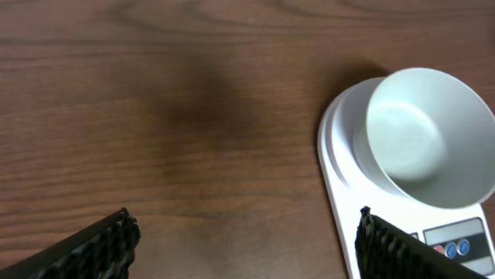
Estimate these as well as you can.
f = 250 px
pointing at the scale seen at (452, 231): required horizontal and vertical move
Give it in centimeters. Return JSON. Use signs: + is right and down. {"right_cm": 20.4, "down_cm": 11.9}
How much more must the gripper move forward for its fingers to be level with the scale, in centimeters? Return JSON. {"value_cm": 11.2}
